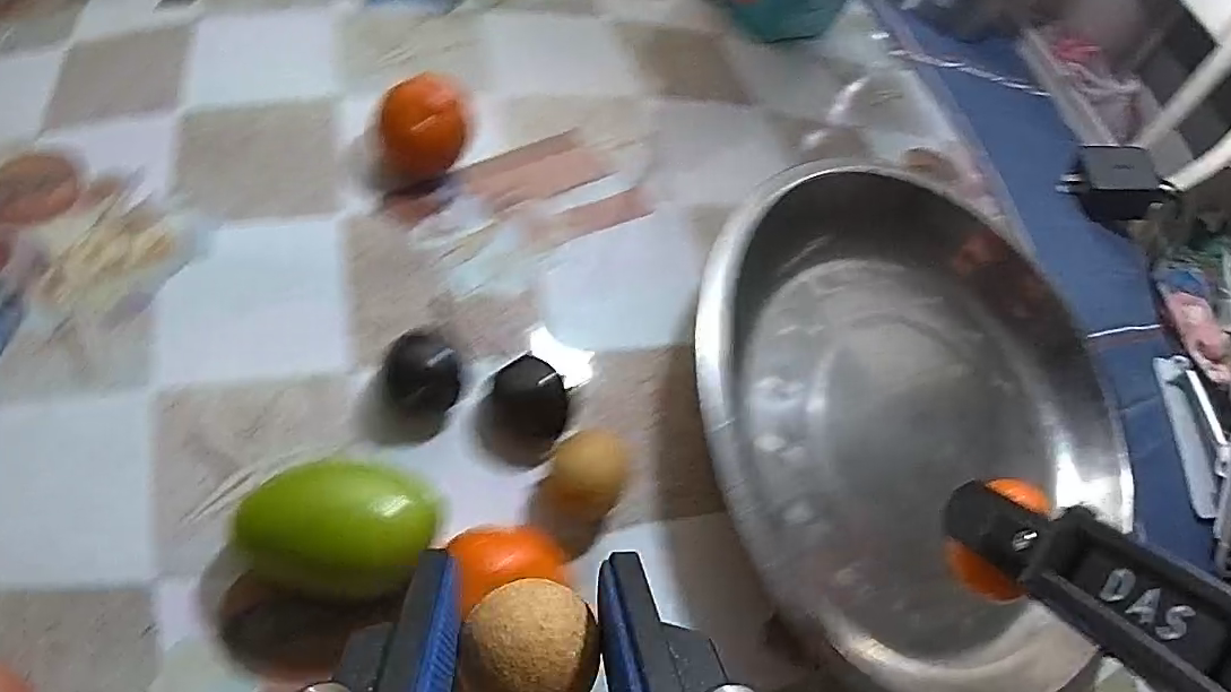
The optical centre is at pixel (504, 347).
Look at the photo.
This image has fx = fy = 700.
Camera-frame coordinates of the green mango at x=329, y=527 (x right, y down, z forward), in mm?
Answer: (-47, 35, 165)
